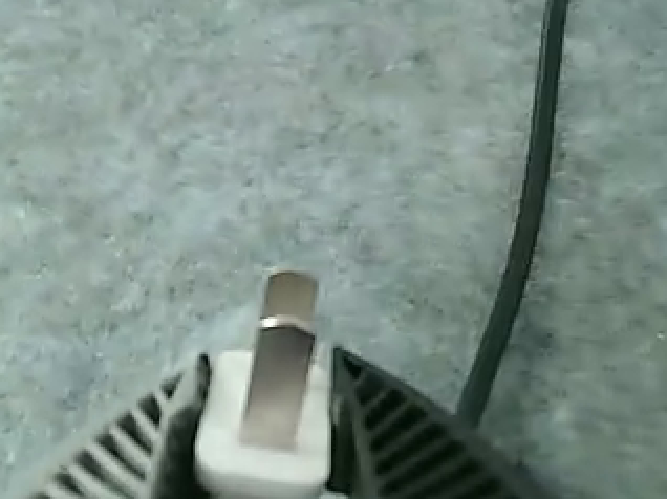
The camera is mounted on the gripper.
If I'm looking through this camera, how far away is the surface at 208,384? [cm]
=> approximately 11.9 centimetres
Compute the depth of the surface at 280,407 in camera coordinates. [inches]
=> approximately 4.4 inches
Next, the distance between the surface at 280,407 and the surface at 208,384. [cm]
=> approximately 1.2 centimetres
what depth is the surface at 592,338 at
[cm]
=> approximately 21.1 centimetres
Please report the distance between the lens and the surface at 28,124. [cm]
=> approximately 26.2 centimetres
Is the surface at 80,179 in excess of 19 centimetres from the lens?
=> yes
